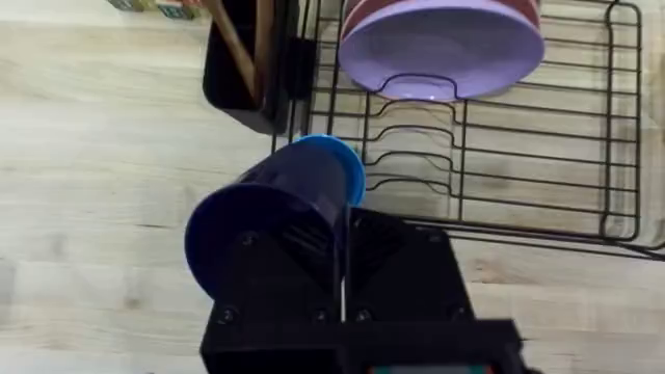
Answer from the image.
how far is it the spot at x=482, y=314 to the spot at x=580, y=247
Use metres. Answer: Approximately 0.132 m.
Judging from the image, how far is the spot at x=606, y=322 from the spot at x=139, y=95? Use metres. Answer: 0.581 m or so.
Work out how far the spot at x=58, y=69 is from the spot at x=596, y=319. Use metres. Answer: Best guess: 0.670 m.
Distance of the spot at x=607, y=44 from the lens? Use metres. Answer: Looks like 0.447 m.
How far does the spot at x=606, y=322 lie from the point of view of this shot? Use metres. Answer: I'd estimate 0.415 m.
